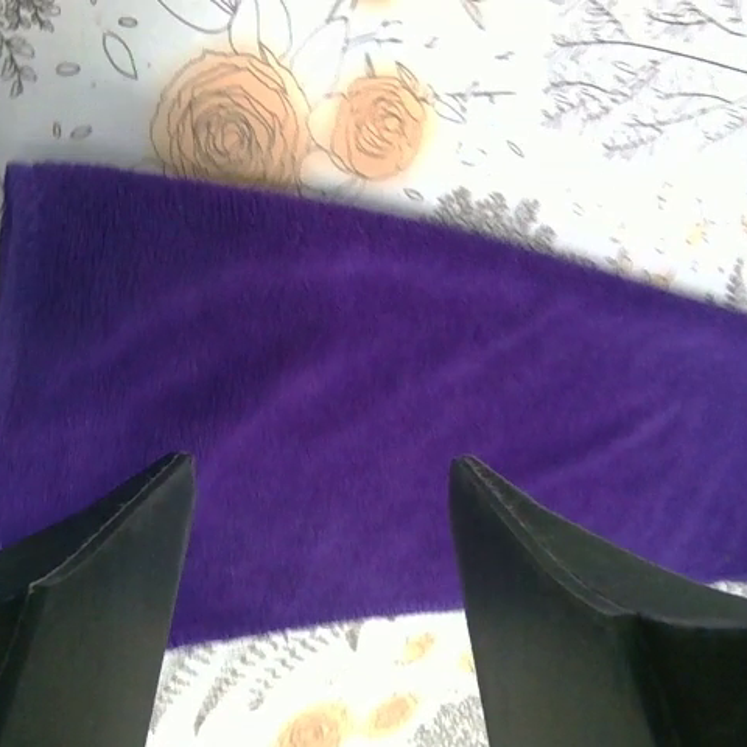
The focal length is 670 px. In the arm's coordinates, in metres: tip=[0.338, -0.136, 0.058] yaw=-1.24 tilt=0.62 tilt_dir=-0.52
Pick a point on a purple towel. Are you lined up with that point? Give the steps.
Purple towel: pixel (330, 346)
Where the gripper would land if it went straight down: (243, 381)
Error right in the image ~ 0.027 m
Error up in the image ~ 0.005 m
Image right, in the arm's axes = (cos(yaw), sin(yaw)) = (cos(-1.24), sin(-1.24)) = (0.325, -0.946)
Image up, in the arm's axes = (-sin(yaw), cos(yaw)) = (0.946, 0.325)
Move = error right * image right + error up * image up = 0.027 * (0.325, -0.946) + 0.005 * (0.946, 0.325) = (0.014, -0.024) m
Goal = tip + move = (0.338, -0.136) + (0.014, -0.024) = (0.352, -0.160) m
Length of the move = sqrt(0.014**2 + (-0.024)**2) = 0.028 m
Lined up (within 0.02 m)? 0.028 >= 0.02, so no
